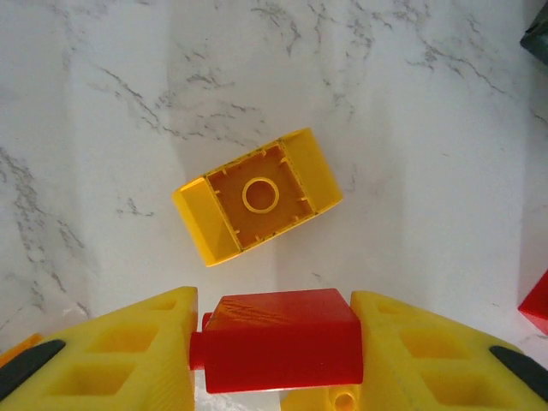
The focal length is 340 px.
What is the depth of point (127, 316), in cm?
7.5
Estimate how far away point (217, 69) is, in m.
0.14
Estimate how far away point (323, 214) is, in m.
0.15
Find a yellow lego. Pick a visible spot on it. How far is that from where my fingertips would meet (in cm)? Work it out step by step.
Where the fingertips would meet: pixel (276, 308), depth ≈ 9.5 cm
Yellow lego: pixel (271, 190), depth ≈ 12.4 cm
Ahead = object depth - fingertip depth = 12.4 - 9.5 = 2.9 cm
Right of the fingertips ≈ -0.2 cm
Down from the fingertips ≈ -3.5 cm
Total distance = √(ahead² + right² + down²) = √(2.9² + (-0.2)² + (-3.5)²) = 4.5 cm
